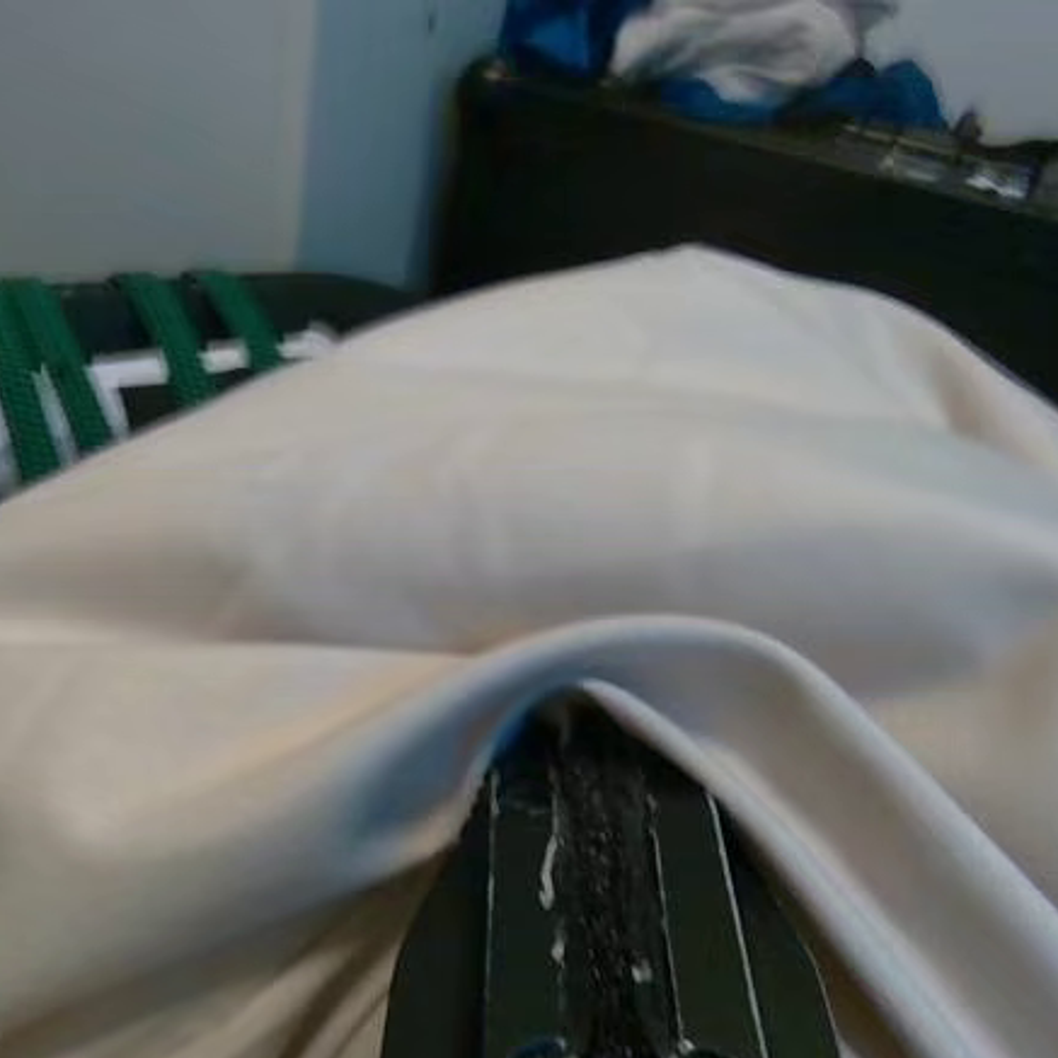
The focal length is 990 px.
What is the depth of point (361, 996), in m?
0.09
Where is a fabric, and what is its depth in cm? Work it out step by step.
Location: (759, 49)
Edges: (613, 53), (863, 53)
Size in the image = 863 - 613 = 250 px
Real size ≈ 15.1 cm
Depth = focal length · real size / size in the image = 990 · 15.1 / 250 = 59.8 cm
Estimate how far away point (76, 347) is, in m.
0.38
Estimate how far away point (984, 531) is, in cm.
9.1
